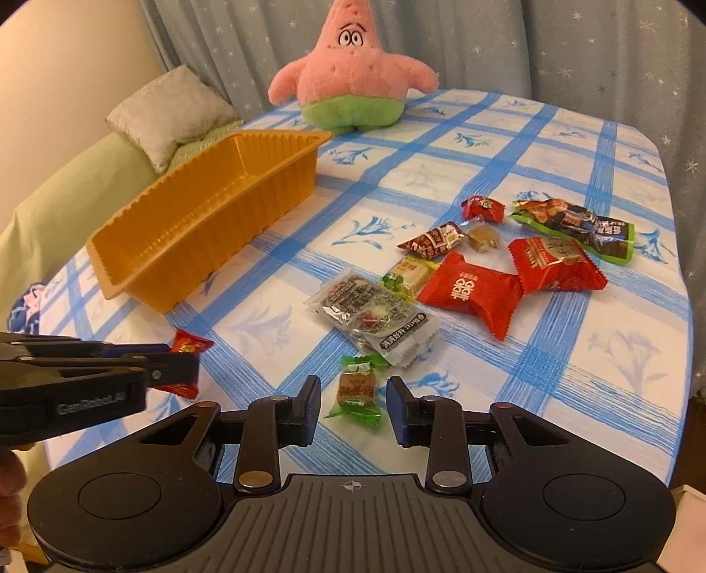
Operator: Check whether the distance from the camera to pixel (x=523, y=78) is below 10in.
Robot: no
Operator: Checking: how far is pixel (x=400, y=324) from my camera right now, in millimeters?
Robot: 189mm
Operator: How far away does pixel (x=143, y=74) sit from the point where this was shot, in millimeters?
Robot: 1063mm
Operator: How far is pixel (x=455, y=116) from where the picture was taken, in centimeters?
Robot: 44.0cm
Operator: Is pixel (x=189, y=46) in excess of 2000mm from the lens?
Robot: no
